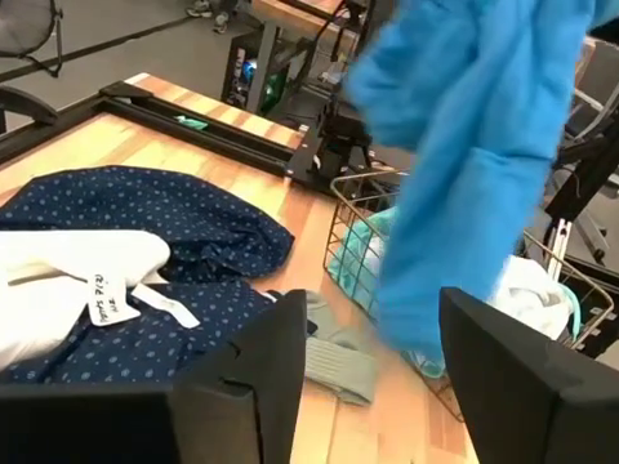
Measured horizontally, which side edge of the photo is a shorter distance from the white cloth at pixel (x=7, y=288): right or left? left
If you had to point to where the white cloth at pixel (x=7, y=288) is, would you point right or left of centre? left
